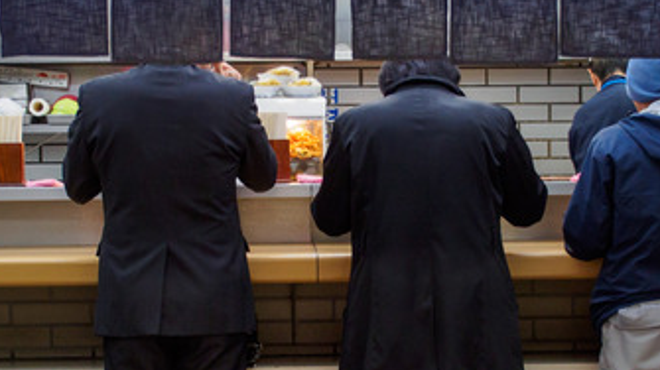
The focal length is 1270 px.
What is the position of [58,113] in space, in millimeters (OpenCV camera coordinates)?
(-1658, -438, 7852)

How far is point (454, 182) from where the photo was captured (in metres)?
4.20

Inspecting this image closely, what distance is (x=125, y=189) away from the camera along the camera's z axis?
13.7ft

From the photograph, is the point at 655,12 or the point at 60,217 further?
the point at 60,217

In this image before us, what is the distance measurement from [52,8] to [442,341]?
1.63 meters

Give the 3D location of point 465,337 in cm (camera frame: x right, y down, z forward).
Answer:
(45, 50, 416)

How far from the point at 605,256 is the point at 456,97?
781mm

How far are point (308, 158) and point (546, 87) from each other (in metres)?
2.56

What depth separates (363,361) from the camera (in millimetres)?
4200

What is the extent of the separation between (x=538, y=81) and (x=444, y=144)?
13.2 ft

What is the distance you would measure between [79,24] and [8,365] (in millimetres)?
1426

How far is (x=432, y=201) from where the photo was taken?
4189 millimetres

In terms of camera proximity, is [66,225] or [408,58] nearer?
[408,58]

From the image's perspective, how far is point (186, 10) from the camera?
402cm

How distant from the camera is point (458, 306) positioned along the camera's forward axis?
4174mm

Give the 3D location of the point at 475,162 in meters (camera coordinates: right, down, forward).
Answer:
(0.49, -0.08, 4.21)

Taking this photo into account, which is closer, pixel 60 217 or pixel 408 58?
pixel 408 58

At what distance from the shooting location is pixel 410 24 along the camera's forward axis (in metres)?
4.03

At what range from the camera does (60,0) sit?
400 cm

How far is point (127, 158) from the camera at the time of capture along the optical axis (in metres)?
4.15

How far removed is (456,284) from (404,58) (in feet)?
2.50
